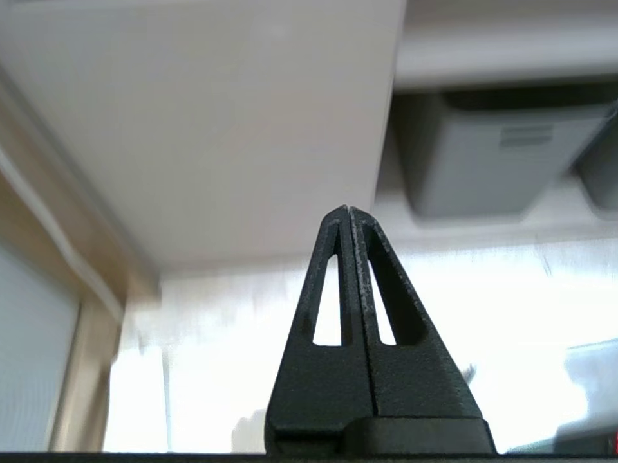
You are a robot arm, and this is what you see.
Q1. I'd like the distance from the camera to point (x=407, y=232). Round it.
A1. 86 cm

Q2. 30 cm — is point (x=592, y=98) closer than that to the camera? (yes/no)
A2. no

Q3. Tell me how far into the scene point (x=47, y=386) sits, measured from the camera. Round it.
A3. 61 cm

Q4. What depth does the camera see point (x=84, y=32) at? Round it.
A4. 40 cm

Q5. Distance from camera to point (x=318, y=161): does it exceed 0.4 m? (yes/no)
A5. yes

